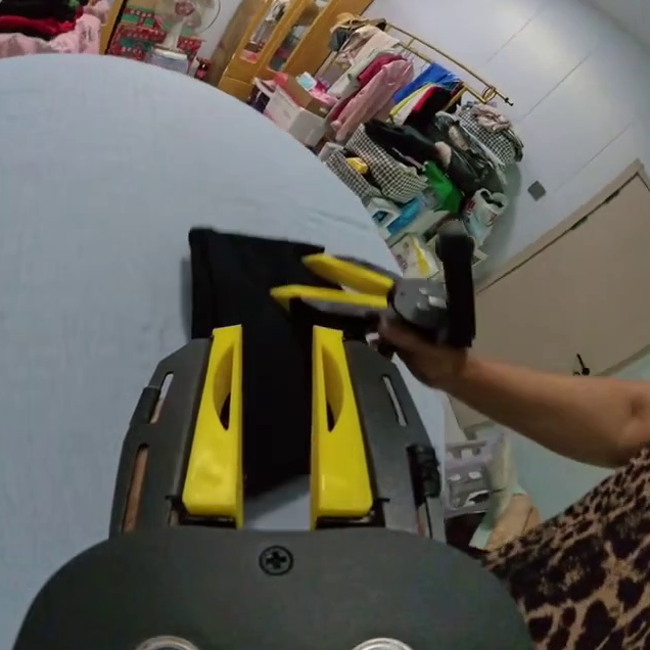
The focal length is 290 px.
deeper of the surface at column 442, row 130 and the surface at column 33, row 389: the surface at column 442, row 130
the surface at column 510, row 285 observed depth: 1.88 meters
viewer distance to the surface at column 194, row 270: 0.27 meters
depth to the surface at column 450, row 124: 1.47 meters
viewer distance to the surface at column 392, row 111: 1.55 meters
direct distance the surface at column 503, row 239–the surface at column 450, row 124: 0.87 meters
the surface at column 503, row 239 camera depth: 1.86 meters
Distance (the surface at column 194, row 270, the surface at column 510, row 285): 2.19 meters
